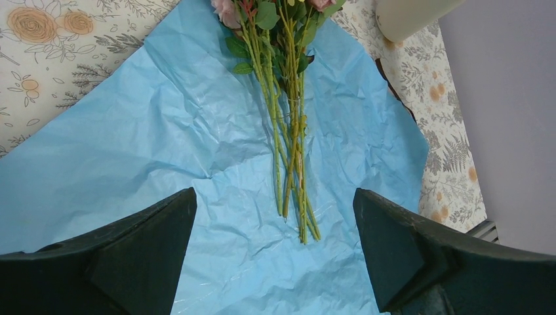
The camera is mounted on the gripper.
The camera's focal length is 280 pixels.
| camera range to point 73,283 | 61 mm |
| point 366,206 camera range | 129 mm |
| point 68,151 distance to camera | 276 mm |
